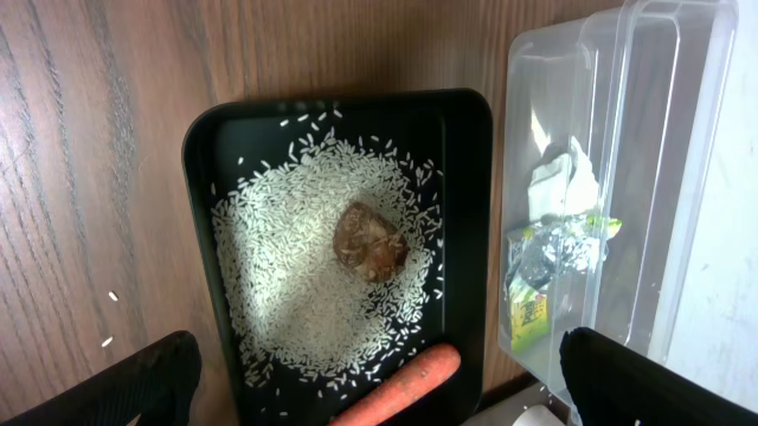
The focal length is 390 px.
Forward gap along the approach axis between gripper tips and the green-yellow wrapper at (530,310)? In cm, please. 21.7 cm more.
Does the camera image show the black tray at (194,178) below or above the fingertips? In the camera image, the black tray at (194,178) is above the fingertips.
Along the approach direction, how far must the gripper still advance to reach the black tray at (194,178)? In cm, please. Around 12.2 cm to go.
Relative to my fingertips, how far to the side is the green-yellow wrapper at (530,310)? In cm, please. 14.1 cm right to line up with the green-yellow wrapper at (530,310).
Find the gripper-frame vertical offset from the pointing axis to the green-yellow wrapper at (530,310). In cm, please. For the arm to point straight at the green-yellow wrapper at (530,310), its up/down shift in the gripper frame is 17.1 cm down.
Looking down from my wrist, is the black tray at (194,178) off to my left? Yes.
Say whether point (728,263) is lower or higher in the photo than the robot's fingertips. Point (728,263) is higher in the photo.
